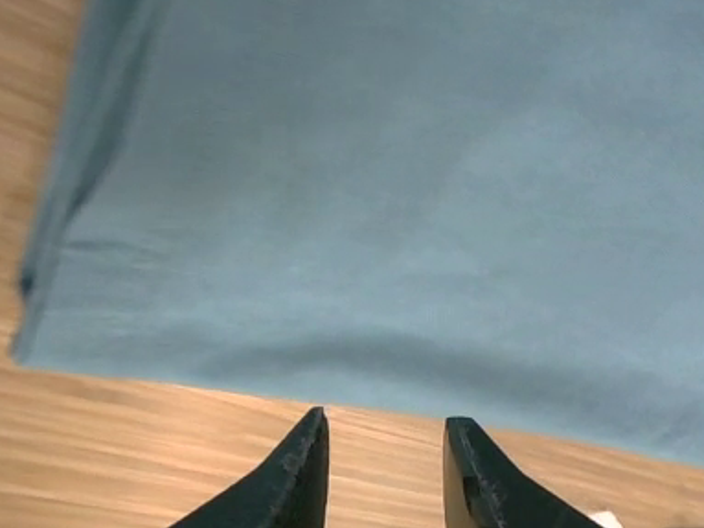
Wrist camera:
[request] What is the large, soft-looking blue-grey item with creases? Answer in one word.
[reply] Fabric
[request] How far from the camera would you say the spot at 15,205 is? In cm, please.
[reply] Around 16.3 centimetres
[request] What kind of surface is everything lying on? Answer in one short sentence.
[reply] It is a light brown surface with a wood grain.
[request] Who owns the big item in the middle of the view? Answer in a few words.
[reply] Can't tell from the photo
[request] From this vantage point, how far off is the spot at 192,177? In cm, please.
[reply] Around 16.5 centimetres
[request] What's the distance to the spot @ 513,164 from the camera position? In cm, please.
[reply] Around 17.7 centimetres
